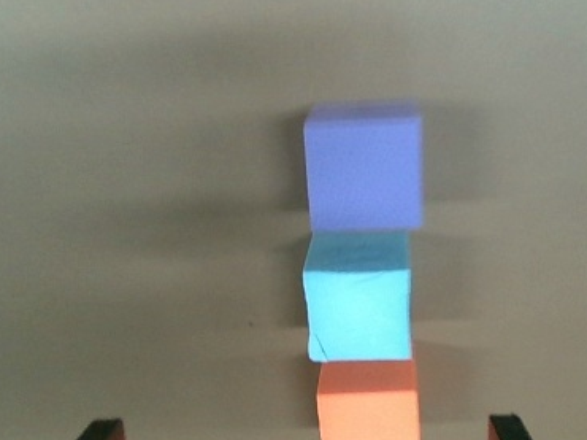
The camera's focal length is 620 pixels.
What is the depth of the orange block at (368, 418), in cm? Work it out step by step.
Physical size ≈ 6.3 cm
Endpoints: (318, 419), (420, 417)
Size in pixels = √((420 − 318)² + (419 − 417)²) = 102 px
Distance from the camera = focal length × physical size / size in pixels = 620 × 6.3 / 102 = 38.3 cm
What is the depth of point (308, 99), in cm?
36.8
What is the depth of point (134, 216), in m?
0.400
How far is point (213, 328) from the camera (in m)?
0.427
